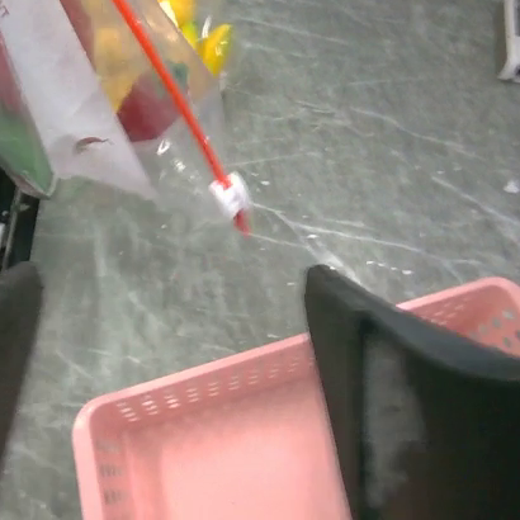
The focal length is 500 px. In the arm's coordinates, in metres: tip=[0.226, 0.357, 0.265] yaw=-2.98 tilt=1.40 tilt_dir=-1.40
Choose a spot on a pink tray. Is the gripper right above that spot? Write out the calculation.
Pink tray: pixel (226, 438)
Spot straight below the gripper: (206, 394)
Error right in the image ~ 0.013 m
Error up in the image ~ -0.023 m
Image right, in the arm's axes = (cos(yaw), sin(yaw)) = (cos(-2.98), sin(-2.98)) = (-0.987, -0.161)
Image up, in the arm's axes = (-sin(yaw), cos(yaw)) = (0.161, -0.987)
Move = error right * image right + error up * image up = 0.013 * (-0.987, -0.161) + (-0.023) * (0.161, -0.987) = (-0.017, 0.021) m
New position = tip + move = (0.226, 0.357) + (-0.017, 0.021) = (0.209, 0.378) m
Distance to move = sqrt((-0.017)**2 + 0.021**2) = 0.027 m
Lined up (within 0.02 m)? 0.027 >= 0.02, so no
